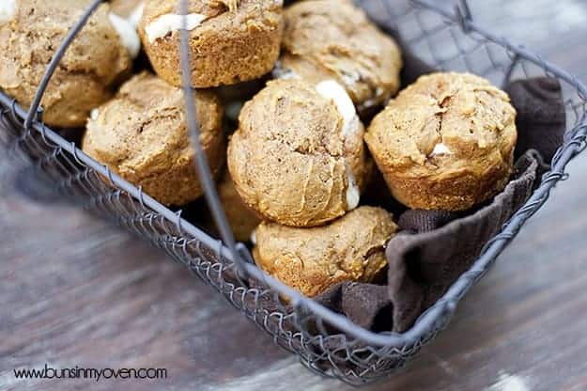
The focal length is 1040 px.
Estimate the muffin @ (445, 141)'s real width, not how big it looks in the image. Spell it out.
Sixty-five millimetres
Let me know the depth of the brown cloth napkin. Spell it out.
Four hundred twelve millimetres
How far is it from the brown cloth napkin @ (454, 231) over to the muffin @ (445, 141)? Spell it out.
Fifty-six millimetres
